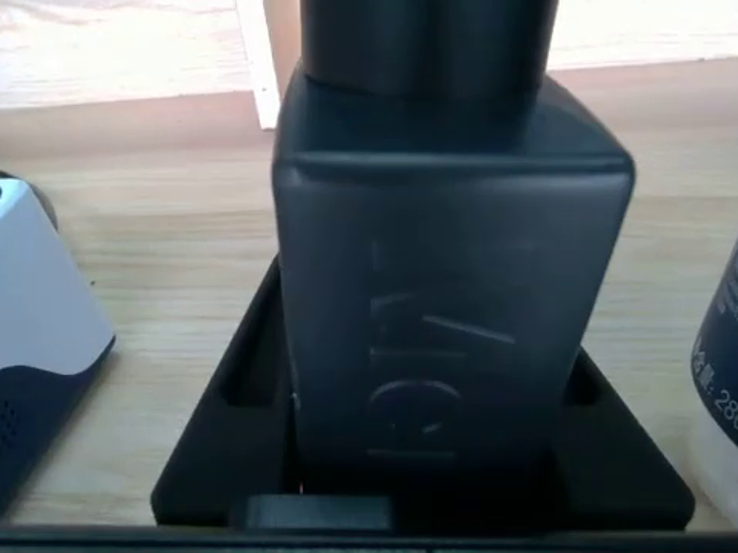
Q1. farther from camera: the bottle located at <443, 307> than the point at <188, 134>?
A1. No

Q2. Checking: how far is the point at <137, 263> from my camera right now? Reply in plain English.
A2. Along the camera's viewing axis, the point at <137, 263> is 22.7cm out.

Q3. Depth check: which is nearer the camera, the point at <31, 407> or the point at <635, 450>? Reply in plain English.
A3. Depth-wise, of the point at <31, 407> and the point at <635, 450>, the nearer is the point at <635, 450>.

